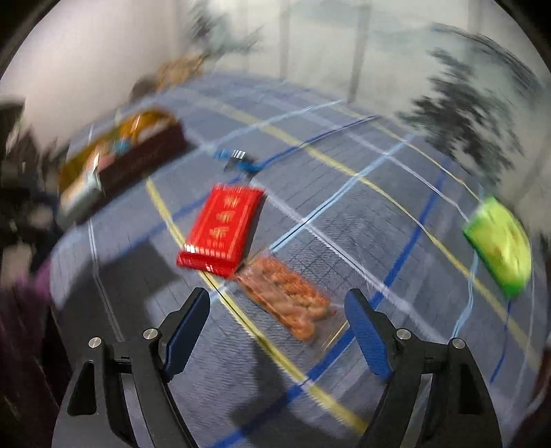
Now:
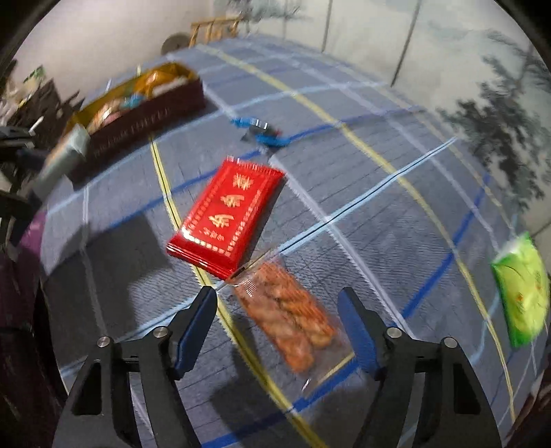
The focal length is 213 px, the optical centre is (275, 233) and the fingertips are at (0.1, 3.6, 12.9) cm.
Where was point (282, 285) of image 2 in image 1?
[277, 271]
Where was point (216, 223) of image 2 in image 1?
[215, 236]
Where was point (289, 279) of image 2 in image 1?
[281, 265]
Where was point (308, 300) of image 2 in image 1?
[299, 279]
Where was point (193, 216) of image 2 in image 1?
[195, 233]
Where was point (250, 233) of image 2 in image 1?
[244, 238]
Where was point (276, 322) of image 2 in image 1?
[278, 301]
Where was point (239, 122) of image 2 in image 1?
[220, 156]
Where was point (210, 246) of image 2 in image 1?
[213, 253]
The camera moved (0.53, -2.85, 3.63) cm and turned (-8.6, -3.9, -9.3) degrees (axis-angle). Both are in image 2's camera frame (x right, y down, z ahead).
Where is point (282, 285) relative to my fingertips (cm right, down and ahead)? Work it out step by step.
In image 1: (277, 271)
Lens distortion: small
Corrected for the turn = (277, 271) rotated by (8.6, 3.9, 9.3) degrees = (288, 240)
Disparity in y = 240 - 285 = -45 px
Pixels from centre = 240 - 233 = 7 px
Depth = (focal length × move down - pixels from centre × move ahead) / disparity = (213 × (-2.85) - 7 × 3.63) / (-45) = (-607.05 - 25.41) / (-45) = -632.46 / (-45) = 14.1 cm
Right of the camera = (x - centre x) × depth / focal length = (282 - 275) × 14.1 / 213 = 0.5 cm
Down from the camera = (y - centre y) × depth / focal length = (285 - 233) × 14.1 / 213 = 3.4 cm
Offset = (right, down, depth) - fingertips = (0.5, 3.4, 14.1) - (0.1, 3.6, 12.9) = (0.4, -0.2, 1.2) cm
Between the fingers? maybe
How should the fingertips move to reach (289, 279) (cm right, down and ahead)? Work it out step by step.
In image 1: (281, 265)
Lens distortion: small
Corrected for the turn = (281, 265) rotated by (8.6, 3.9, 9.3) degrees = (293, 235)
Disparity in y = 235 - 279 = -44 px
Pixels from centre = 235 - 233 = 2 px
Depth = (focal length × move down - pixels from centre × move ahead) / disparity = (213 × (-2.85) - 2 × 3.63) / (-44) = (-607.05 - 7.26) / (-44) = -614.31 / (-44) = 14.0 cm
Right of the camera = (x - centre x) × depth / focal length = (289 - 275) × 14.0 / 213 = 0.9 cm
Down from the camera = (y - centre y) × depth / focal length = (279 - 233) × 14.0 / 213 = 3.0 cm
Offset = (right, down, depth) - fingertips = (0.9, 3.0, 14.0) - (0.1, 3.6, 12.9) = (0.8, -0.6, 1.1) cm
Between the fingers? maybe
